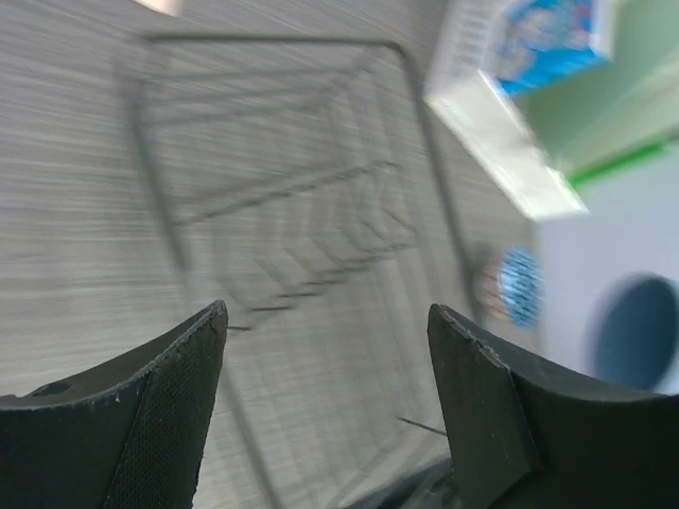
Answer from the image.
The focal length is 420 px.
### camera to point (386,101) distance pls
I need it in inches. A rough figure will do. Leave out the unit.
20

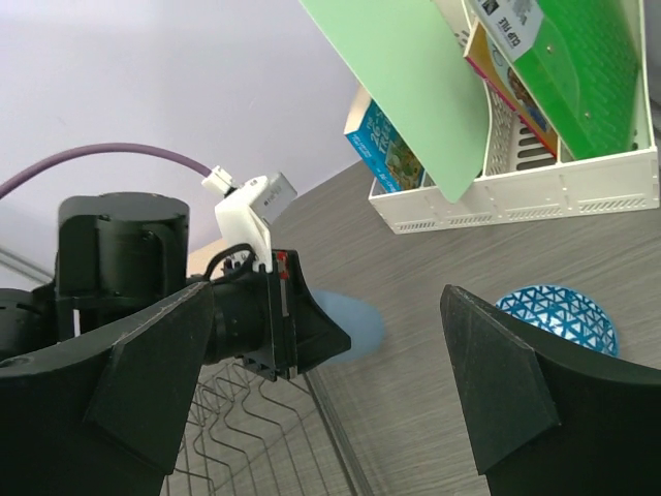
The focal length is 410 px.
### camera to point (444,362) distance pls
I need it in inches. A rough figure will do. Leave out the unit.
18

